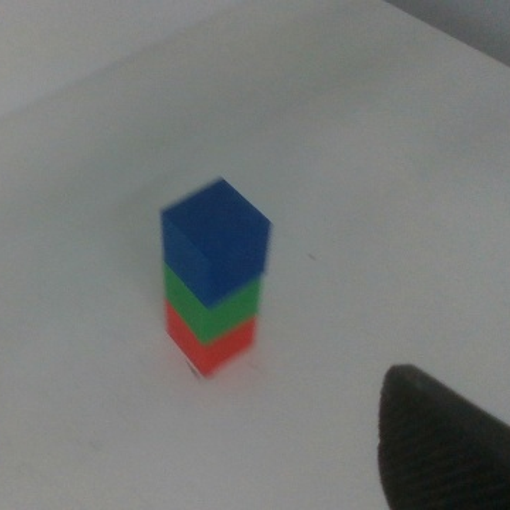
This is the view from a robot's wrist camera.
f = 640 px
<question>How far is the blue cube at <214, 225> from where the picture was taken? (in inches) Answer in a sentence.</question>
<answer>I'd estimate 15.6 inches.</answer>
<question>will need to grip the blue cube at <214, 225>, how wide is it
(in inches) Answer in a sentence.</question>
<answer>I'd put it at 2.7 inches.</answer>
